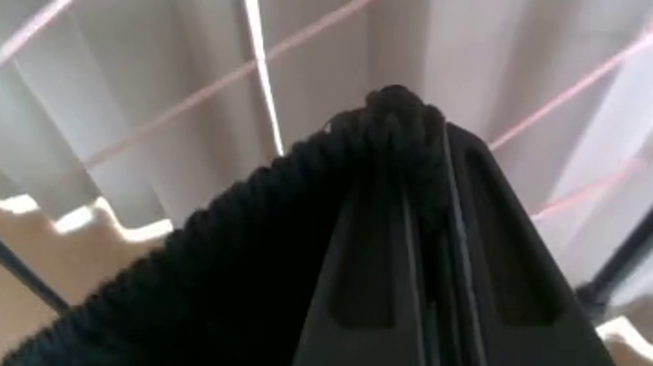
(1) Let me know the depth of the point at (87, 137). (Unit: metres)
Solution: 1.119 m
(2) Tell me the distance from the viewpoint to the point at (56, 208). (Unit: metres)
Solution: 1.493 m
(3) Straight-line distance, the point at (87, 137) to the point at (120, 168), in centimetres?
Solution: 10.7 cm
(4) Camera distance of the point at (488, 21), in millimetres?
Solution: 626 mm
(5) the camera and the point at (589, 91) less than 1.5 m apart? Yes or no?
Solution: yes
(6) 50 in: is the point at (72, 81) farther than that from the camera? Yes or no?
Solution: no
